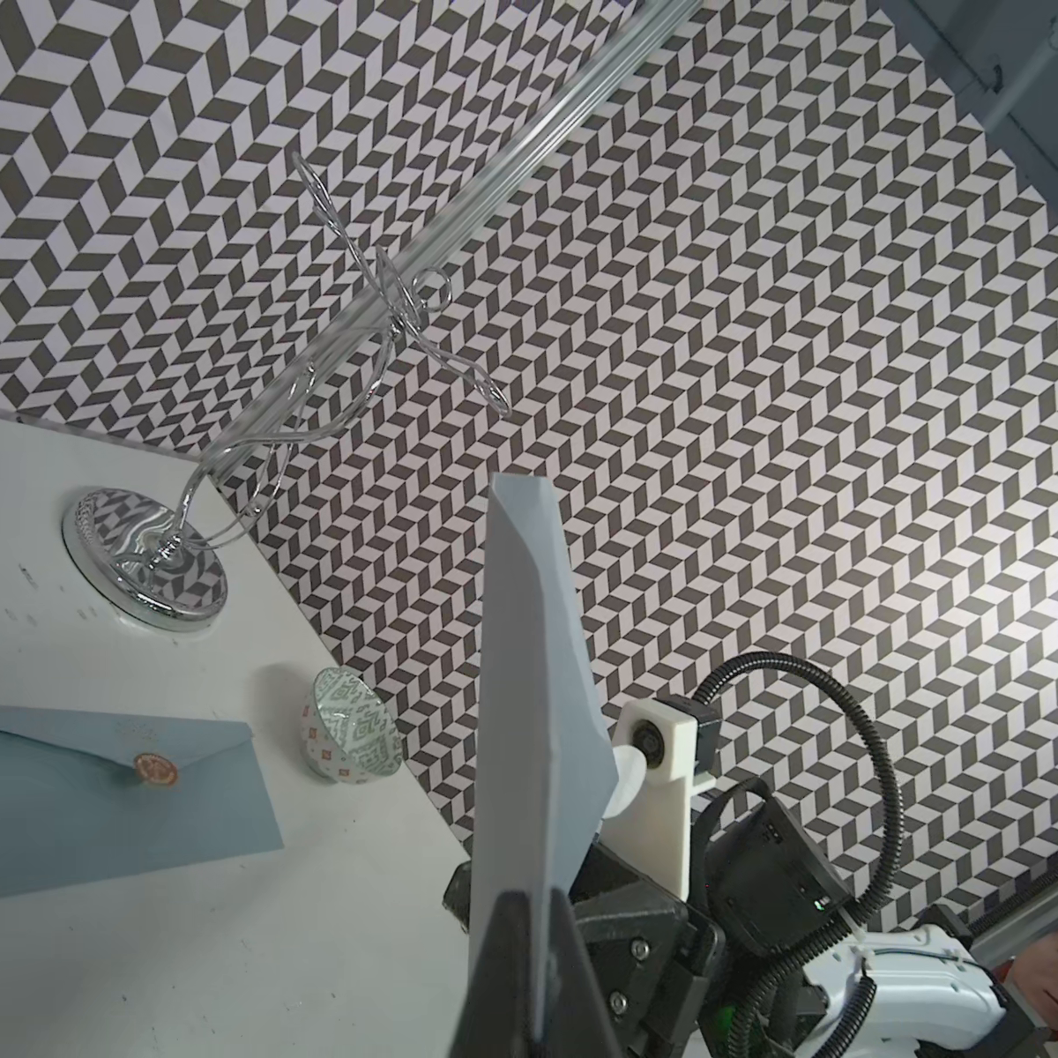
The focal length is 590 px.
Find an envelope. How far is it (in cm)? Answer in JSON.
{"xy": [53, 813], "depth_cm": 35.6}
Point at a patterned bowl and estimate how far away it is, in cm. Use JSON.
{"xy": [353, 740], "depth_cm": 59.8}
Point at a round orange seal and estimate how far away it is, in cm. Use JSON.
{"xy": [159, 773], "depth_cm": 42.6}
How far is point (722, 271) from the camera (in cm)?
70.6
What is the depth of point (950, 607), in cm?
67.1
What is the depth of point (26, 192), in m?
0.410
